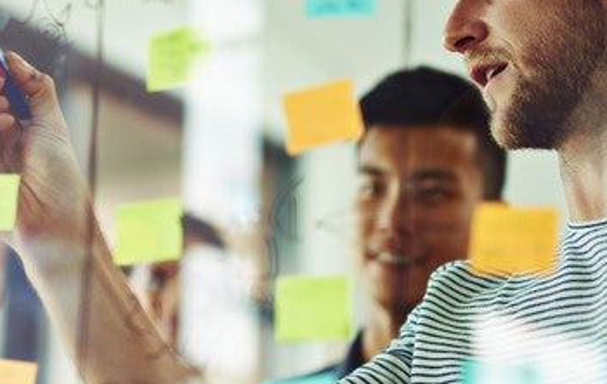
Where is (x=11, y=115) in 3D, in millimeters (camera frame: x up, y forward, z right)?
(83, 1243, -318)

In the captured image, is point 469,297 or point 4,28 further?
point 4,28

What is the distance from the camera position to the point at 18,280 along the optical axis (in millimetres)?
1280

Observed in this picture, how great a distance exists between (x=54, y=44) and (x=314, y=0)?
12.1 inches

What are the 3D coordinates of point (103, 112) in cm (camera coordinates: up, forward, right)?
(9, 126, -22)

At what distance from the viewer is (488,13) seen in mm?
1034

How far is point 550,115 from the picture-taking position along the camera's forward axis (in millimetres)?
993

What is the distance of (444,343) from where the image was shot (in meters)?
1.04

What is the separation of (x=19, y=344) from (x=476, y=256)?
52 centimetres

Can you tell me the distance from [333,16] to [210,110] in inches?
6.8

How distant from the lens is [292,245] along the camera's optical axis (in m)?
1.17

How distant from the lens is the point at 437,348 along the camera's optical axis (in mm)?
1037

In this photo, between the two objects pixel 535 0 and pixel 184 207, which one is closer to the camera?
pixel 535 0

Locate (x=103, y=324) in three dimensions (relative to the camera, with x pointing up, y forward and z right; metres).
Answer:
(-0.13, 1.13, -0.20)

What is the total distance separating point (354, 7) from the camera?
1.18 metres

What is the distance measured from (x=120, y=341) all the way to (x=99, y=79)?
31 centimetres

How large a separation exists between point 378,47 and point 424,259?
218 millimetres

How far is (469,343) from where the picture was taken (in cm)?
103

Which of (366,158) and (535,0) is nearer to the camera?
(535,0)

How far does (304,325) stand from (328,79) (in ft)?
0.83

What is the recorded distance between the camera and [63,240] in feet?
3.97
